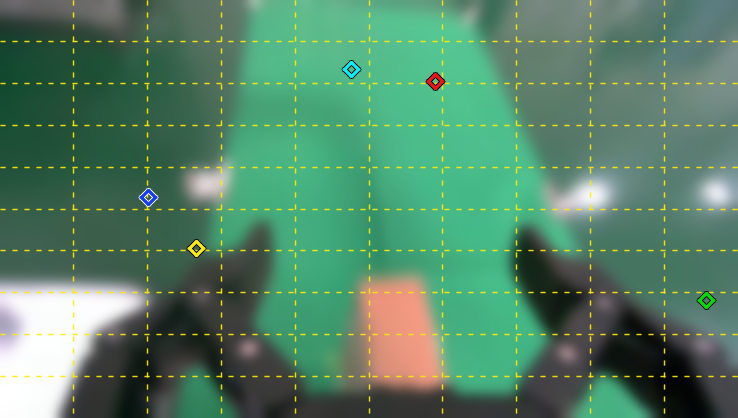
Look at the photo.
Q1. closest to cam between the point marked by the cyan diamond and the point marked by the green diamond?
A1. point marked by the green diamond

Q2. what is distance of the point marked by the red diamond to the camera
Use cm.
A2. 84.0

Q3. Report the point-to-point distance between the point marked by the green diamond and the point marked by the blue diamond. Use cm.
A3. 89.8

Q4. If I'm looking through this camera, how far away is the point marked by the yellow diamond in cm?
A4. 57.5

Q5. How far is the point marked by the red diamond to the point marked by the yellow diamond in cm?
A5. 59.7

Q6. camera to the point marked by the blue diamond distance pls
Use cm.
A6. 62.4

